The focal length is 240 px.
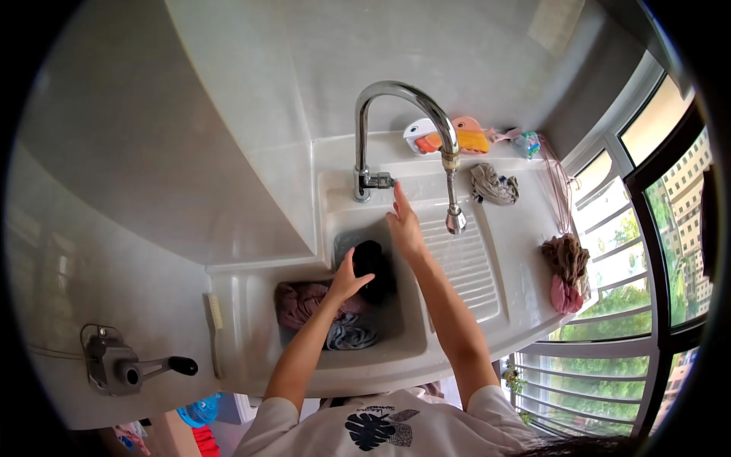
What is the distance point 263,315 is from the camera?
556 millimetres

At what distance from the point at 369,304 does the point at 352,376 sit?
0.24 meters

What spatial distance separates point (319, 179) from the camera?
0.61 metres

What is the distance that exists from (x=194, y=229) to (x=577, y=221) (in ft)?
4.09

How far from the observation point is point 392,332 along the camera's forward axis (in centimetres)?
62.3

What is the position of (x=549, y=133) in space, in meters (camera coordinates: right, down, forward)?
(0.754, -0.366, 0.656)

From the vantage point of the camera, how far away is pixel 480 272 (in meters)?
0.56

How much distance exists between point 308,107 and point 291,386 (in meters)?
0.61

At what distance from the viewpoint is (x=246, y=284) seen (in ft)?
1.77

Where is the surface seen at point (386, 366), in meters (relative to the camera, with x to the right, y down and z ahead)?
(0.059, 0.324, 0.466)

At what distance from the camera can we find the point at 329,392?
0.46 meters

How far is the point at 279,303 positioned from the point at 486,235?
63.3 cm

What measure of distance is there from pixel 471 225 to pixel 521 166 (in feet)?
0.96

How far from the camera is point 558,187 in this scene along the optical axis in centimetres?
63.4

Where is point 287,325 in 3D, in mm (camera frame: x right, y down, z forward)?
(-215, 294, 617)

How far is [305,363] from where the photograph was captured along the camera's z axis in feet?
1.25

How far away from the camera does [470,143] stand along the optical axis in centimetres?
59.6

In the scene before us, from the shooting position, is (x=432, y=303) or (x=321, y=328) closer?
(x=432, y=303)

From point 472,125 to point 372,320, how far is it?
65.8 centimetres
